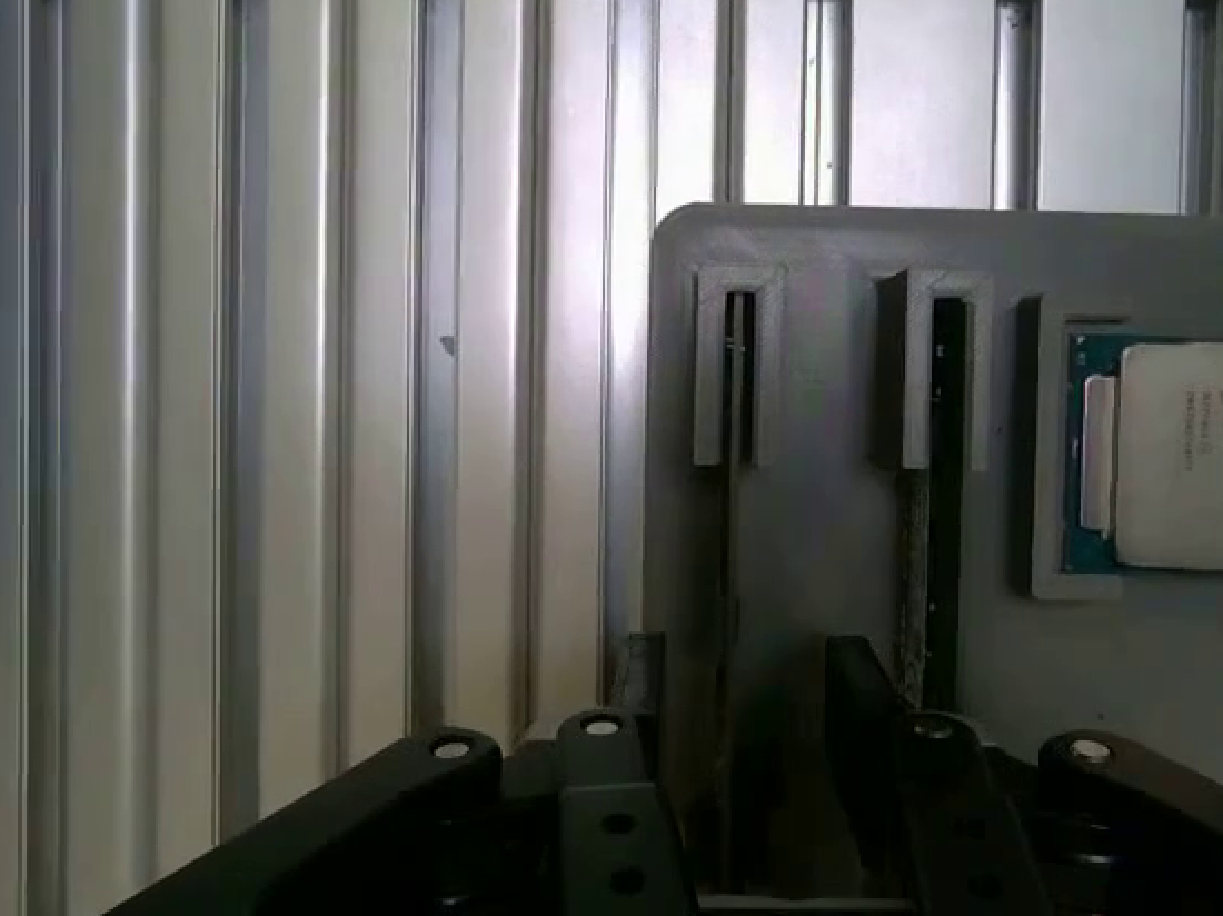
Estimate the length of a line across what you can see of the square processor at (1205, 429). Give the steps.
Actual size ≈ 4.2 cm
Edge pixels: (1202, 569), (1208, 342)
Size in pixels = √((1208 - 1202)² + (569 - 342)²) = 227 px
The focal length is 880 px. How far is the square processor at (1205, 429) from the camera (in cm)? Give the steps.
Distance = focal length · actual size / size in pixels = 880 · 4.2 / 227 = 16.3 cm
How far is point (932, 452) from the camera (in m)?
0.155
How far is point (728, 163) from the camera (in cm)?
18.4
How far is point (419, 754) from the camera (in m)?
0.097
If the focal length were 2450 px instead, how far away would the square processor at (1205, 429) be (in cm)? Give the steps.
Distance = focal length · actual size / size in pixels = 2450 · 4.2 / 227 = 45.3 cm
